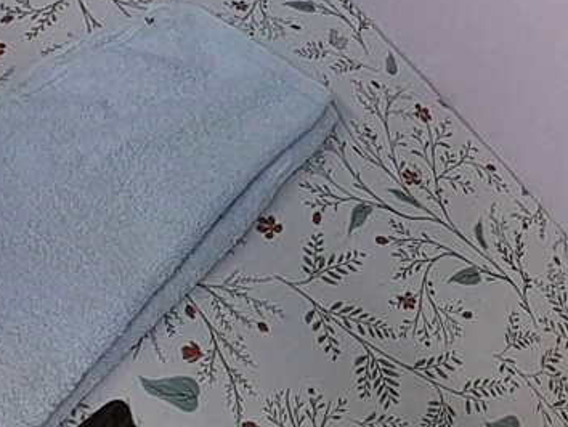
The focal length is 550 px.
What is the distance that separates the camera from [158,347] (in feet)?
0.984

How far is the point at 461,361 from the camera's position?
359 mm

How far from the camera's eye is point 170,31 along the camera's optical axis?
15.94 inches

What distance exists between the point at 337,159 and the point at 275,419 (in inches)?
7.76

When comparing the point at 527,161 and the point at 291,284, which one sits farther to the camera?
the point at 527,161

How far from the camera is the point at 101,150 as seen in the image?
1.119ft

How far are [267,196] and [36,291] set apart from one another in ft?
0.539

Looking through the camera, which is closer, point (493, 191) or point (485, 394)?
point (485, 394)

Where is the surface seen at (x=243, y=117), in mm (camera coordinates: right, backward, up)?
(-30, -385, 67)

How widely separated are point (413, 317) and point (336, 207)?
94 mm

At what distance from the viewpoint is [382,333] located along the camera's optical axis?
35.2 cm

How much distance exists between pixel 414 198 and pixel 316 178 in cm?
8.2

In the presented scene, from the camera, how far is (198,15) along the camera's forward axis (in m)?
0.419

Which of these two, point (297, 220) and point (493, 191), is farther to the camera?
point (493, 191)

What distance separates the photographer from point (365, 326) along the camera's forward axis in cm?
35.0

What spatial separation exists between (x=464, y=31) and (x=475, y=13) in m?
0.021

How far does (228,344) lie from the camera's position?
31.5 cm

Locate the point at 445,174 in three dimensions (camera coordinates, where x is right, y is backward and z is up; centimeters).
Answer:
(13.4, -44.0, 3.2)

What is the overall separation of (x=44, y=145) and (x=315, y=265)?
192 mm

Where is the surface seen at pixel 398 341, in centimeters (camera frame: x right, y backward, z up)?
(7.4, -35.2, -8.6)

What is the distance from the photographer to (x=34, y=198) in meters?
0.305

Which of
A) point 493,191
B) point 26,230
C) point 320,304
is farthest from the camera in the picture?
point 493,191

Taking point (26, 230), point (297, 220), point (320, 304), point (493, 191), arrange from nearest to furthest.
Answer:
point (26, 230) → point (320, 304) → point (297, 220) → point (493, 191)
